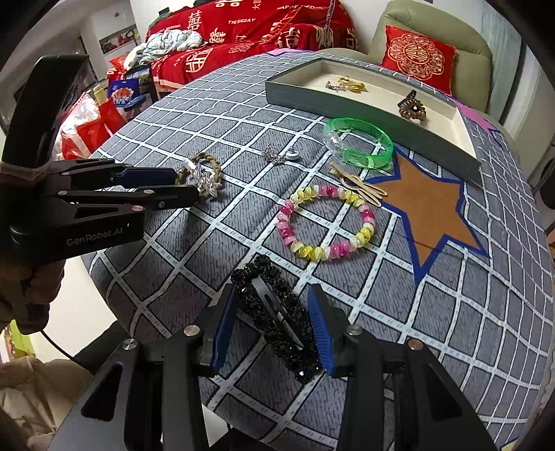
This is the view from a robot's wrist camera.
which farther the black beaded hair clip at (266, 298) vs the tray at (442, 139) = the tray
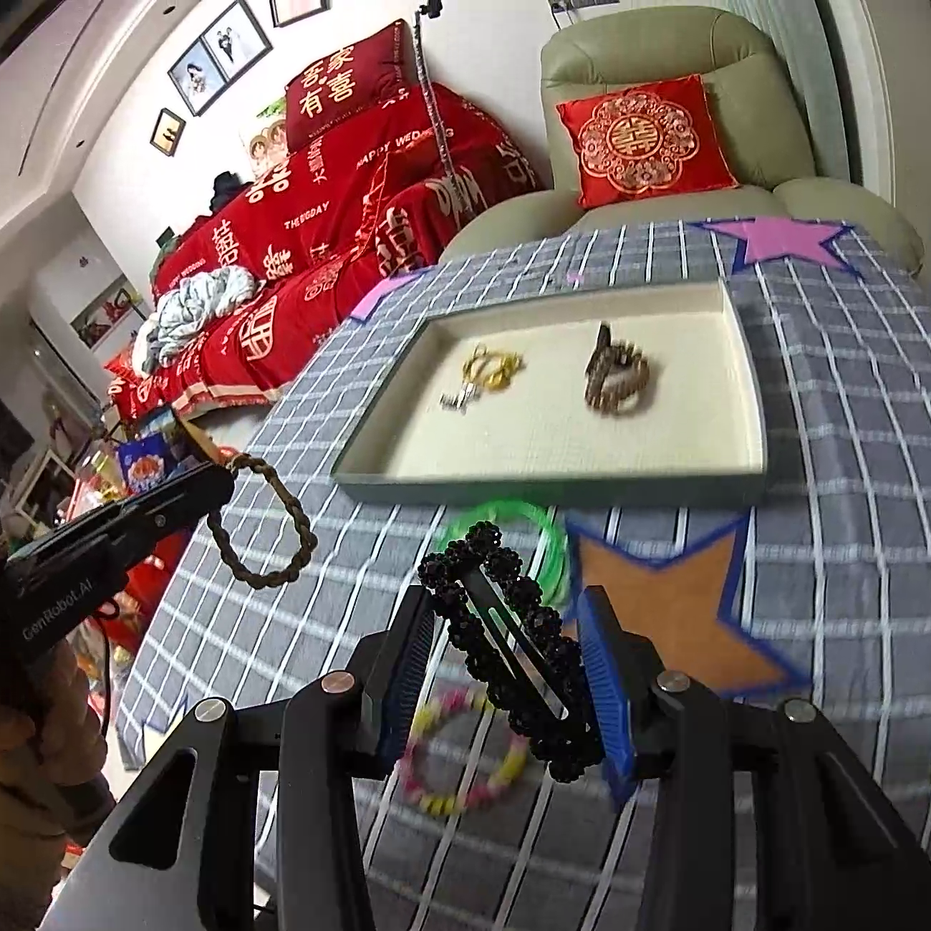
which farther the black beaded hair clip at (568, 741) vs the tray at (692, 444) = the tray
